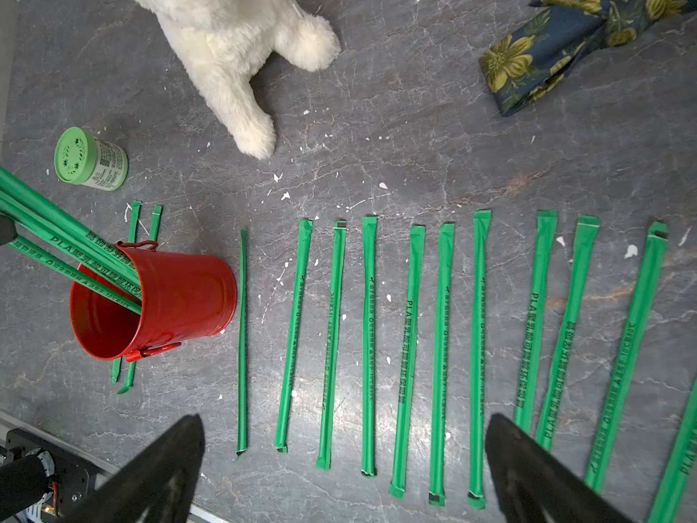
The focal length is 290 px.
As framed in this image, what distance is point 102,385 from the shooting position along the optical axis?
1.342 ft

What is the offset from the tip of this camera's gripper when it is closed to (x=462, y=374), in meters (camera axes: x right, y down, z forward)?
(0.102, 0.044, 0.168)

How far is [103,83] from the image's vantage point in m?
0.441

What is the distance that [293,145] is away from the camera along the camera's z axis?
1.083ft

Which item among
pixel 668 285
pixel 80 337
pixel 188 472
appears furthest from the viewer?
pixel 80 337

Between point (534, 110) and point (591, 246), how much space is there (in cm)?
11.8

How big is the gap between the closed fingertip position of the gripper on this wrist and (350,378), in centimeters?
20.9

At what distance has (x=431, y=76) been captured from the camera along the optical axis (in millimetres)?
285

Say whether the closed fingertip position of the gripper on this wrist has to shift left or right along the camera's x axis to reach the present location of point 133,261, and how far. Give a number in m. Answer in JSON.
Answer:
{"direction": "left", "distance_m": 0.182}

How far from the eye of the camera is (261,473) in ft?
1.057

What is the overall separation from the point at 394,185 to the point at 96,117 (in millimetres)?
470

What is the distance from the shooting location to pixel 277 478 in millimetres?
316

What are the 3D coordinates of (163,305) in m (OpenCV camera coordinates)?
(-0.162, 0.036, 0.256)

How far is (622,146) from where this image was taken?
23.5 cm

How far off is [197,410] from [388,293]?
10.61 inches

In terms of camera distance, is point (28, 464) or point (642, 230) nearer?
point (642, 230)

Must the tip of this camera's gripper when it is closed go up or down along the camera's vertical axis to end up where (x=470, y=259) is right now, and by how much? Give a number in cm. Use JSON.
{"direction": "up", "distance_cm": 5.3}

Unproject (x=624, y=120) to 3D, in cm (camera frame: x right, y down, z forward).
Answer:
(22.2, -10.5, 23.5)

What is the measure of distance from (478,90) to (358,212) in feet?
0.502

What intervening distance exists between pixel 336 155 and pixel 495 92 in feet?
0.514

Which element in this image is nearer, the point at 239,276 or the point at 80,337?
the point at 80,337

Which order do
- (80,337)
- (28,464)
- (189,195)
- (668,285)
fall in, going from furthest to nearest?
(28,464), (189,195), (80,337), (668,285)

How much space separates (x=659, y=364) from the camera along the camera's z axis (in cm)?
22.1

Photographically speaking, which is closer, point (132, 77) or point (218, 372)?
point (218, 372)

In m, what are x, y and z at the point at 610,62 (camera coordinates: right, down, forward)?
(0.215, -0.152, 0.240)

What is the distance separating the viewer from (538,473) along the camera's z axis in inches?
2.80

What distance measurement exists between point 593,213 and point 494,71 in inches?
5.46
